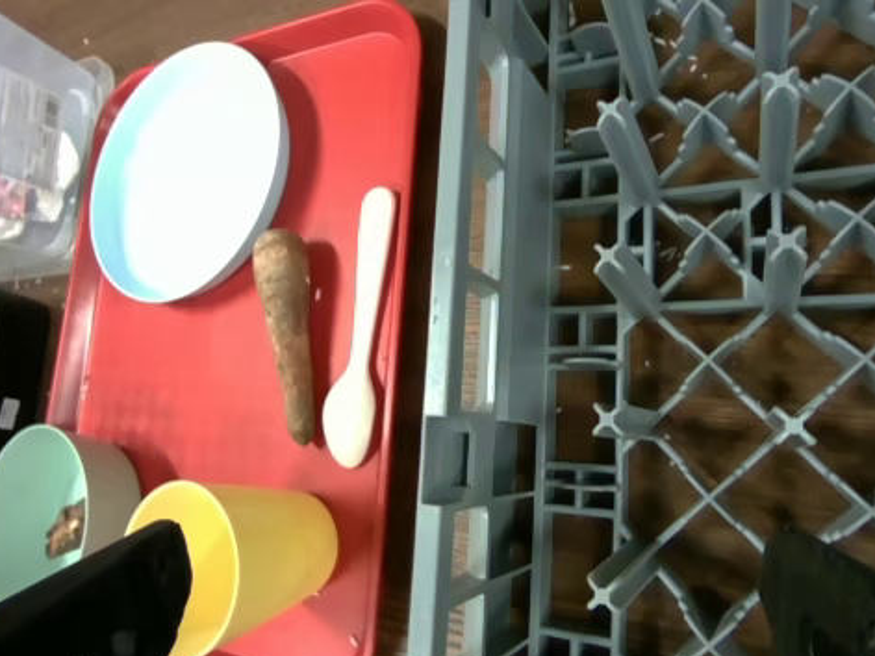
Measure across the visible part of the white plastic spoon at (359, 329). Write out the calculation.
Real size ≈ 15.6 cm
Endpoints: (341, 463), (380, 188)
Apparent size = √((380 - 341)² + (463 - 188)²) = 278 px
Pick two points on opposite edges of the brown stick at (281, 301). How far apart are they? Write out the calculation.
Real size ≈ 10.7 cm
Endpoints: (279, 230), (286, 417)
Apparent size = √((286 - 279)² + (417 - 230)²) = 187 px
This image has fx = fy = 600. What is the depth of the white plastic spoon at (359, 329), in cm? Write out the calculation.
Distance from the camera = focal length · real size / apparent size = 600 · 15.6 / 278 = 33.7 cm
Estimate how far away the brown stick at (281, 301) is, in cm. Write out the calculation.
Distance from the camera = focal length · real size / apparent size = 600 · 10.7 / 187 = 34.3 cm
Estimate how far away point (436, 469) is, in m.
0.21
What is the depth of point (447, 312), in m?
0.21
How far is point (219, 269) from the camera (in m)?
0.38
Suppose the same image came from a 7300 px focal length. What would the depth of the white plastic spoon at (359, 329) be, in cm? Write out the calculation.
Distance from the camera = focal length · real size / apparent size = 7300 · 15.6 / 278 = 409.6 cm
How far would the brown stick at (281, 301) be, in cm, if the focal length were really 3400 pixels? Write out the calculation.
Distance from the camera = focal length · real size / apparent size = 3400 · 10.7 / 187 = 194.5 cm
